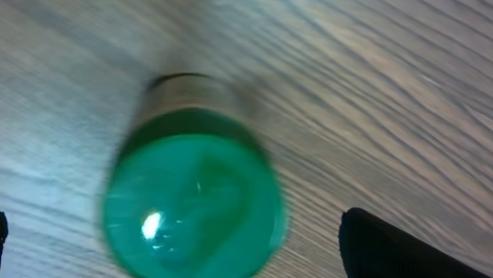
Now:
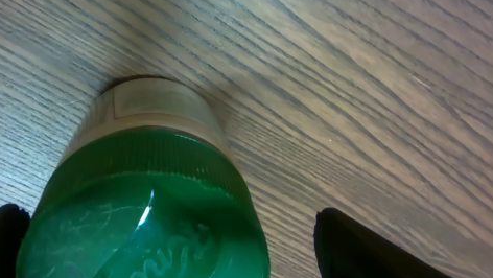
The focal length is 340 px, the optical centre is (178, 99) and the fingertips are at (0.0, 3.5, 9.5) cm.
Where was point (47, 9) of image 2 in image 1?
[108, 20]
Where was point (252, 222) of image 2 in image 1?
[271, 177]
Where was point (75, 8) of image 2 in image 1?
[130, 19]
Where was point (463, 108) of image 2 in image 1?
[473, 105]
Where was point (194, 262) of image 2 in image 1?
[231, 210]
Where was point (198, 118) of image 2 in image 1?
[232, 107]
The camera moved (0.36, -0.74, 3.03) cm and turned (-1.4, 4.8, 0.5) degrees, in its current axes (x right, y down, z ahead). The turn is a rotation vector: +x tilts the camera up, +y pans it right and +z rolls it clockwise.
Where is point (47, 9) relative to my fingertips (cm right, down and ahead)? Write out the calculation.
In image 1: (108, 20)
Lens distortion: small
With the camera's turn undone = (108, 20) rotated by (1.4, -4.8, -0.5) degrees = (76, 10)
Parallax in x = 76 - 47 = 29 px
Pixels from centre = 76 - 178 = -102 px
Depth = (focal length * move right - pixels from centre * move ahead) / parallax = (340 * 0.36 - (-102) * 3.03) / 29 = (122.4 - (-309.06)) / 29 = 431.46 / 29 = 14.9 cm
Right of the camera = (x - centre x) * depth / focal length = (47 - 178) * 14.9 / 340 = -5.7 cm
Down from the camera = (y - centre y) * depth / focal length = (9 - 99) * 14.9 / 340 = -3.9 cm
Offset = (right, down, depth) - fingertips = (-5.7, -3.9, 14.9) - (0.0, 3.5, 9.5) = (-5.7, -7.4, 5.4) cm
Between the fingers? no
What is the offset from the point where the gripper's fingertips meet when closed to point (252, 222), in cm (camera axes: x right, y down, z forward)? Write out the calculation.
In image 1: (271, 177)
Lens distortion: small
With the camera's turn undone = (271, 177) rotated by (1.4, -4.8, -0.5) degrees = (241, 166)
Parallax in y = 166 - 222 = -56 px
Pixels from centre = 166 - 99 = 67 px
Depth = (focal length * move down - pixels from centre * move ahead) / parallax = (340 * (-0.74) - 67 * 3.03) / (-56) = (-251.6 - 203.01) / (-56) = -454.61 / (-56) = 8.1 cm
Right of the camera = (x - centre x) * depth / focal length = (252 - 178) * 8.1 / 340 = 1.8 cm
Down from the camera = (y - centre y) * depth / focal length = (222 - 99) * 8.1 / 340 = 2.9 cm
Offset = (right, down, depth) - fingertips = (1.8, 2.9, 8.1) - (0.0, 3.5, 9.5) = (1.8, -0.6, -1.4) cm
Between the fingers? maybe
